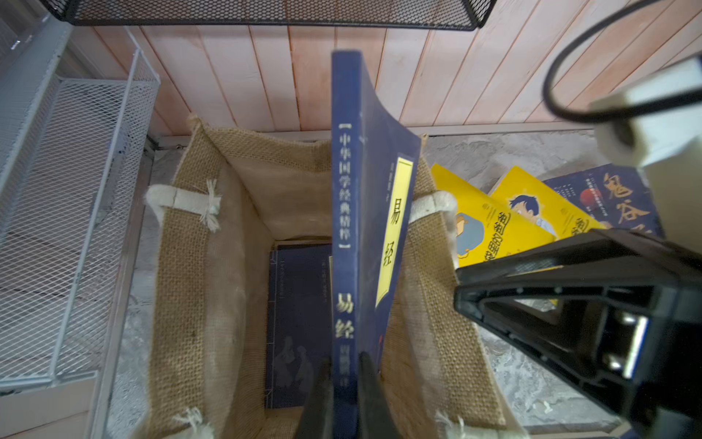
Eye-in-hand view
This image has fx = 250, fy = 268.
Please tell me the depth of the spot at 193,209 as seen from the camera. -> approximately 17.8cm
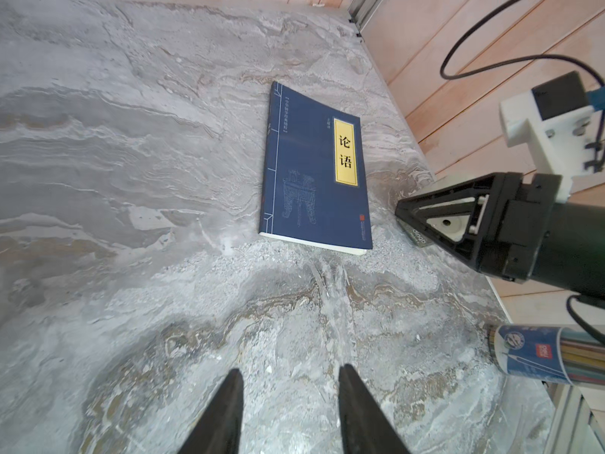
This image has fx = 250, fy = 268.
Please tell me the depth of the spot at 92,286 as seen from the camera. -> approximately 17.7cm
